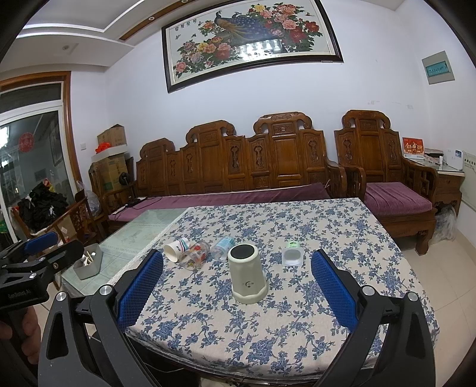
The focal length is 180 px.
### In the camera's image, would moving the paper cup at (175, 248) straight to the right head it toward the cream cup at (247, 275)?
yes

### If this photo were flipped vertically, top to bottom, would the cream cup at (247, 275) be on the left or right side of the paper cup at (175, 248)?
right

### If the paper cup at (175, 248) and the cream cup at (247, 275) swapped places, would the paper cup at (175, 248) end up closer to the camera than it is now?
yes

